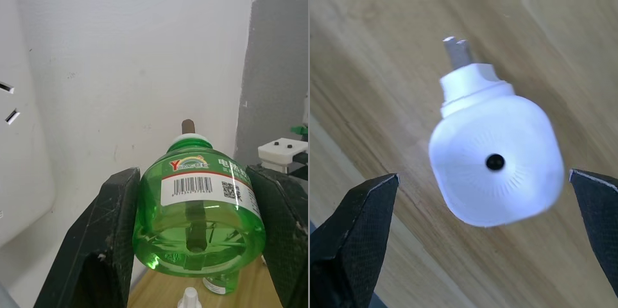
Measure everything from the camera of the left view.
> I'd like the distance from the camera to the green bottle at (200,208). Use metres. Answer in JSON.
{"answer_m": 0.067}
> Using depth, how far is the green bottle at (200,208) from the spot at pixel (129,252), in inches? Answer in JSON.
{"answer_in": 1.0}
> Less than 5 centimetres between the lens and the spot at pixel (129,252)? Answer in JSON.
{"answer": false}
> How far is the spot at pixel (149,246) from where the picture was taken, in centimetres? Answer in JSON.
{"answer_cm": 8.0}
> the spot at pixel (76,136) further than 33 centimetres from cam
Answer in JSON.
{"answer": false}
